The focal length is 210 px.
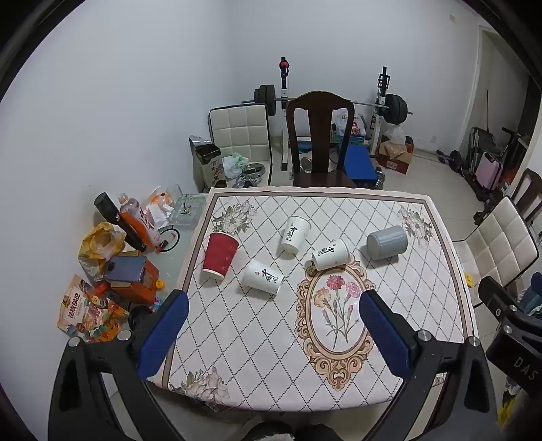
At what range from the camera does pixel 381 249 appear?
1.607ft

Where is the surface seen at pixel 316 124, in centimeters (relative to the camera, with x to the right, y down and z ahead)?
(26.3, -62.8, 110.8)

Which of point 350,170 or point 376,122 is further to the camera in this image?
point 376,122

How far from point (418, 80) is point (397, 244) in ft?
7.70

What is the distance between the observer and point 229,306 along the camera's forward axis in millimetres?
498

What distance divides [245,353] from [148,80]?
102.1 centimetres

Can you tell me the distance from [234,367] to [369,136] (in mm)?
2416

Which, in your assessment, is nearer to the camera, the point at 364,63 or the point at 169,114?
the point at 169,114

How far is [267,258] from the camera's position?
0.58m

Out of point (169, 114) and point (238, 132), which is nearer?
point (169, 114)

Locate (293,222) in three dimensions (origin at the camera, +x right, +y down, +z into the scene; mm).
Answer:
(58, -20, 572)

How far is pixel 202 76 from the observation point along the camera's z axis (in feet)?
3.35

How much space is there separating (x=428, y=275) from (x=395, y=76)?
2.23m

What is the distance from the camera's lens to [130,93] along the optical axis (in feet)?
1.66

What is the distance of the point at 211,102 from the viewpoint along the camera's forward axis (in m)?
1.25

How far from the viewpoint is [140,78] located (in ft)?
1.72

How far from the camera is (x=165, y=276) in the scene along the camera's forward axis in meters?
0.57

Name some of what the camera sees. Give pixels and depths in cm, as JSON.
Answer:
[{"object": "red cup", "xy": [219, 255], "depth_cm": 52.7}, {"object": "patterned tablecloth", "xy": [339, 373], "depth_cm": 36.9}, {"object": "grey cup", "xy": [387, 243], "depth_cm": 49.0}]
